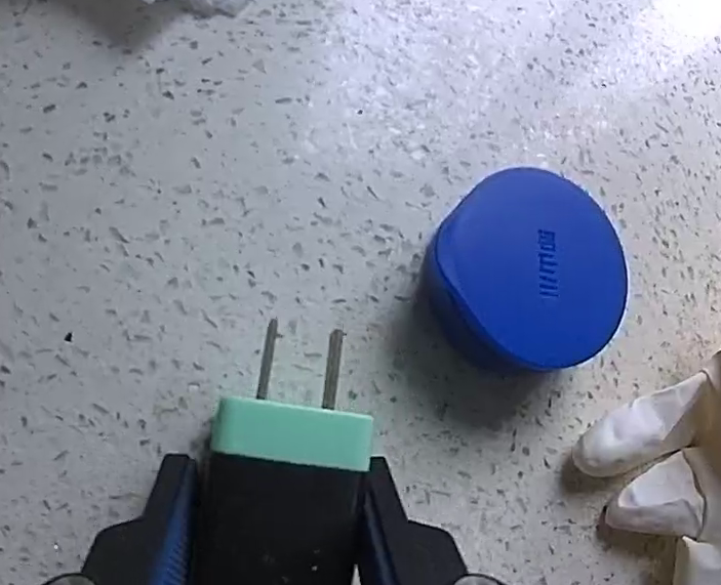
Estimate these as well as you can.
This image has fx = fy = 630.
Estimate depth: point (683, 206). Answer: 0.164 metres
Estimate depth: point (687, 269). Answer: 0.159 metres
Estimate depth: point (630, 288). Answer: 0.153 metres
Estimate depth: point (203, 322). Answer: 0.127 metres
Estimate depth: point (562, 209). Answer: 0.132 metres
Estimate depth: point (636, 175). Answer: 0.162 metres
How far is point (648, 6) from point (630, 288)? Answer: 0.106 metres
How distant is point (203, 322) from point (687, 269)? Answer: 0.130 metres
